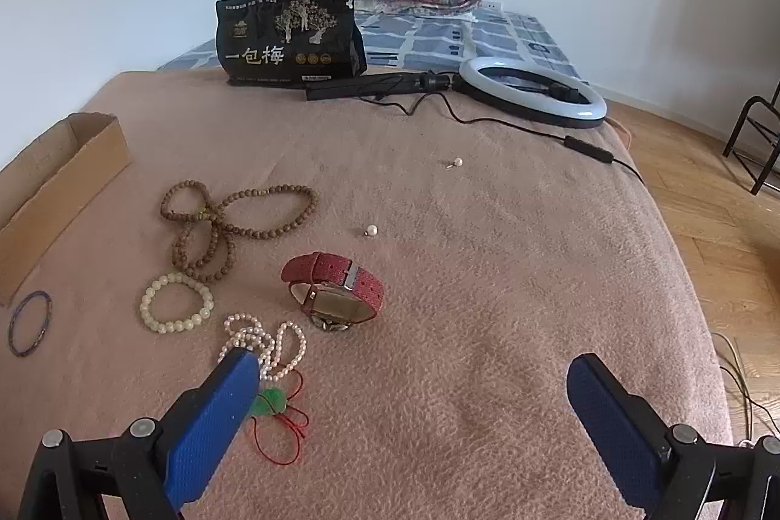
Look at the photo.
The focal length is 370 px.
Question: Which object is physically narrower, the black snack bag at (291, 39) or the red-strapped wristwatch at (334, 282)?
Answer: red-strapped wristwatch

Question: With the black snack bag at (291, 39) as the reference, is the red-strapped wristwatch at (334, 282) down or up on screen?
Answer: down

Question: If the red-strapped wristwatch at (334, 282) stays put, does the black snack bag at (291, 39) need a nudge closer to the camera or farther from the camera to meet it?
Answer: closer

